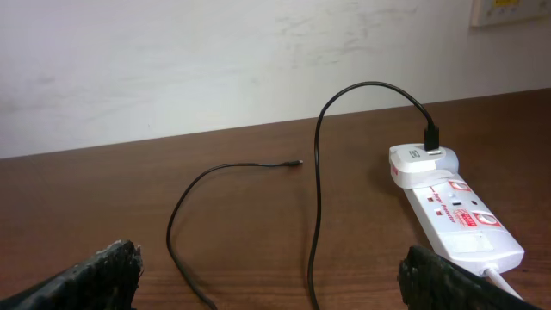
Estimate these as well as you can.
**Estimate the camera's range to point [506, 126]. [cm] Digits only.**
46.5

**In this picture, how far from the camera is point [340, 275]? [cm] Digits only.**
27.6

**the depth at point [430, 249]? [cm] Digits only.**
28.6

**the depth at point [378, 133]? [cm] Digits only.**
51.7

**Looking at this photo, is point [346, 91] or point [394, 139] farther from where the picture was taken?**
point [346, 91]

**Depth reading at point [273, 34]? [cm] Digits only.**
54.1

